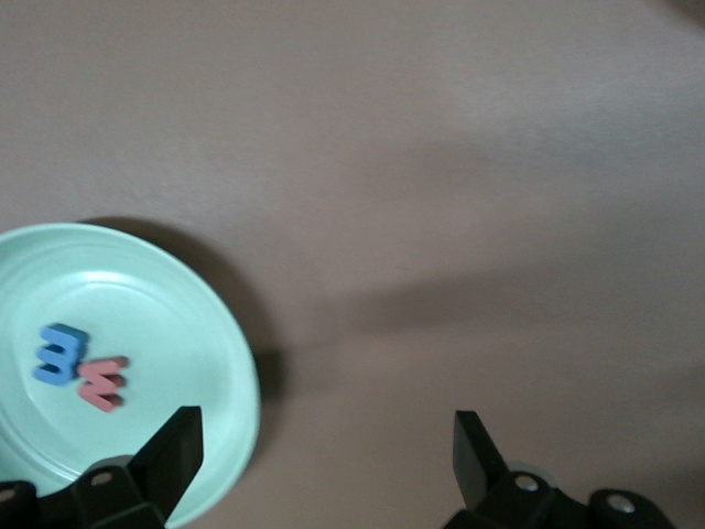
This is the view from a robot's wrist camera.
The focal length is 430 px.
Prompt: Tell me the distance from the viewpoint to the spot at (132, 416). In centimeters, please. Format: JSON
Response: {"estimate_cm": 27.3}

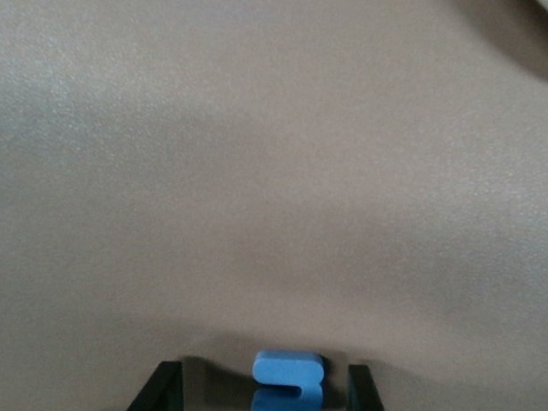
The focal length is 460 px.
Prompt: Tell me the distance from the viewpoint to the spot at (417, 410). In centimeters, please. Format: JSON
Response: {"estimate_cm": 15.6}

